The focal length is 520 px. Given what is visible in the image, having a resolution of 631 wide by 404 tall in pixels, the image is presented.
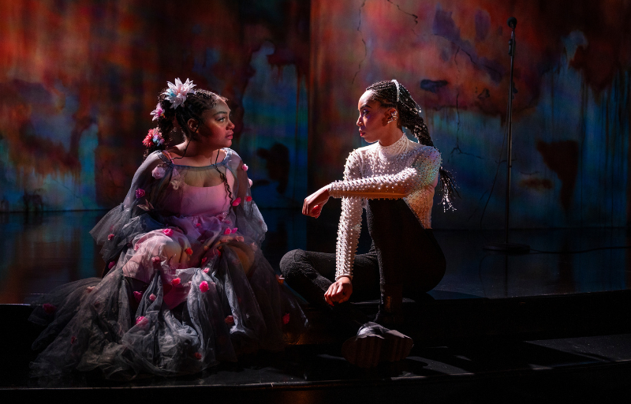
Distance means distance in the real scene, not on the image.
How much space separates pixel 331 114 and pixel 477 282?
10.5 ft

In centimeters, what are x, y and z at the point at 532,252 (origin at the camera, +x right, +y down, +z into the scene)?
(151, 35, 361)

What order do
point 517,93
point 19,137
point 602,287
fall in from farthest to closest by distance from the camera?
point 19,137 > point 517,93 > point 602,287

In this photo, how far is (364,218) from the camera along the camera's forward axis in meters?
4.98

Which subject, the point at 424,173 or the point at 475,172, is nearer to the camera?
the point at 424,173

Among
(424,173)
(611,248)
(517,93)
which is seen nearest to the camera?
(424,173)

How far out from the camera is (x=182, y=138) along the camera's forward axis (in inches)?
94.3

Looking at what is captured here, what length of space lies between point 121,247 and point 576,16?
4621 mm

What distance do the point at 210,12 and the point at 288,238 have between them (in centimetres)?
365

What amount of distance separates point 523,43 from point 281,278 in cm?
371

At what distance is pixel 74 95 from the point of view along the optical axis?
19.7 ft

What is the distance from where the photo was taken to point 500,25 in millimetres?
4645

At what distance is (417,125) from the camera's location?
7.16 feet

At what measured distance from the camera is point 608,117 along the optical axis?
196 inches

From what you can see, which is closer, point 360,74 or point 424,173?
point 424,173

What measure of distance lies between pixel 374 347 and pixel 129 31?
18.2 feet

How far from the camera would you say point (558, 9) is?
4746 mm

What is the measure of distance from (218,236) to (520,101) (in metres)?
3.65

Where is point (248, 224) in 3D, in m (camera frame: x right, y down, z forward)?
(-0.29, 0.10, 2.26)

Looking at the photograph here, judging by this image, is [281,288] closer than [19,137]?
Yes

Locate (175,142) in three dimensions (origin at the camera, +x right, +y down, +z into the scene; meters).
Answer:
(-0.65, -0.27, 2.39)

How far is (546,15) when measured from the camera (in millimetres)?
4727

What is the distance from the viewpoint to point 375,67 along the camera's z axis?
15.9 feet
